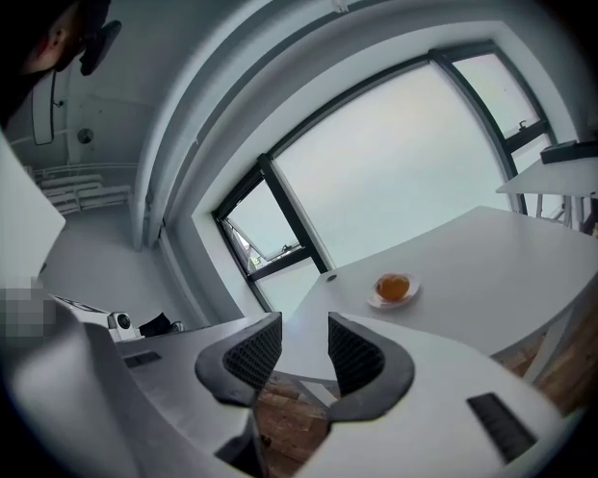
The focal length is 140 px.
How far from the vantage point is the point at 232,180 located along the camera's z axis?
3.818 ft

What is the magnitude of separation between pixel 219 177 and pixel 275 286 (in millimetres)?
1143

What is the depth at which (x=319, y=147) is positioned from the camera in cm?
94.4

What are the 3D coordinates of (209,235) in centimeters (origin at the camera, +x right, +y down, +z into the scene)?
(-92.1, -4.0, 136.9)

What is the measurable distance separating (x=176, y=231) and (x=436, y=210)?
2.619 meters

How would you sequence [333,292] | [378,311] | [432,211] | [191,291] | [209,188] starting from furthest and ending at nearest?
1. [191,291]
2. [209,188]
3. [432,211]
4. [333,292]
5. [378,311]

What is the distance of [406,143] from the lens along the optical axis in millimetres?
692

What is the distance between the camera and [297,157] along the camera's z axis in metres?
1.037

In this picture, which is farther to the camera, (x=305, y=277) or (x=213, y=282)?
(x=213, y=282)

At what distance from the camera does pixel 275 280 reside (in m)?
1.440

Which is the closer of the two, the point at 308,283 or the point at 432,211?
the point at 432,211

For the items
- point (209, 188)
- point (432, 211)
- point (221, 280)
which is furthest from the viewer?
point (221, 280)

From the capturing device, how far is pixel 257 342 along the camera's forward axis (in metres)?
0.072

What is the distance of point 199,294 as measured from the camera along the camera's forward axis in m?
1.607

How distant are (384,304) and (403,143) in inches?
38.31

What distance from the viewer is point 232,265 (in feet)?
4.751

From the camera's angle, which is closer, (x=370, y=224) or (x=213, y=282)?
(x=370, y=224)

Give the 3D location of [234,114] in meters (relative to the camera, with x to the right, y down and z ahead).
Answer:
(-0.449, -0.854, 0.776)

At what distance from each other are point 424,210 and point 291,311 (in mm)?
1510

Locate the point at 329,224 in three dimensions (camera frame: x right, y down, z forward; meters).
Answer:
(0.232, -0.109, 1.078)

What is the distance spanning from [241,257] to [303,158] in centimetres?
118.4

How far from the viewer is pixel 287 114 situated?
75.4 centimetres

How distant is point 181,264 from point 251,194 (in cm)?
133.0
